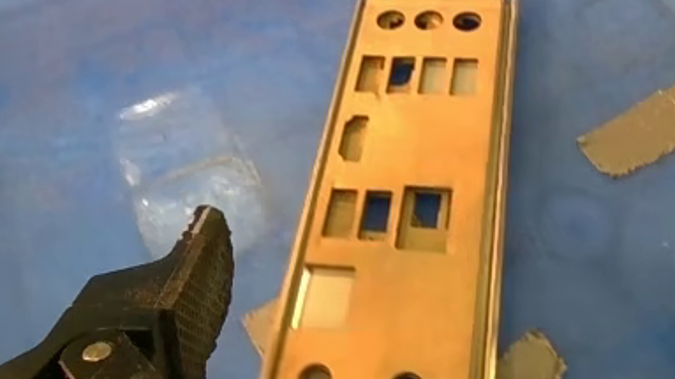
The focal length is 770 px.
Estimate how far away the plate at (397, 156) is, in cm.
17.3
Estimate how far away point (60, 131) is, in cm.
21.9
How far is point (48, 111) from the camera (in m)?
0.223
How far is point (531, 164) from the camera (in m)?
0.197
